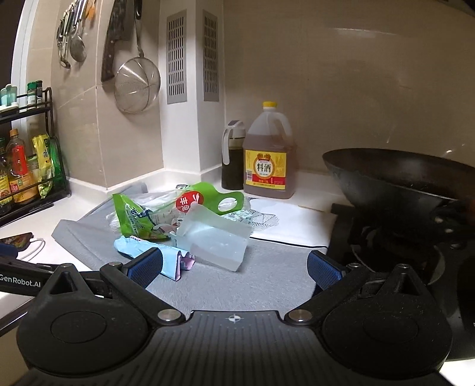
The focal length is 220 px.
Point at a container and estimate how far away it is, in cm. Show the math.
Position in the image: (269, 145)
Edges: (244, 150), (295, 149)
Apparent size = sqrt((295 - 244)**2 + (150 - 149)**2) = 51 px
Physical size ~ 13.5 cm
Depth = focal length * physical size / apparent size = 220 * 13.5 / 51 = 58.2 cm
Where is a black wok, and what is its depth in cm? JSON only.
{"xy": [418, 196], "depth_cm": 16.1}
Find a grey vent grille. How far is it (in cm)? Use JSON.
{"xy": [175, 22], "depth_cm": 49.1}
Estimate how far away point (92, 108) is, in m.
0.450
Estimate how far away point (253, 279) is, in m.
0.277
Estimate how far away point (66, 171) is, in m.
0.651
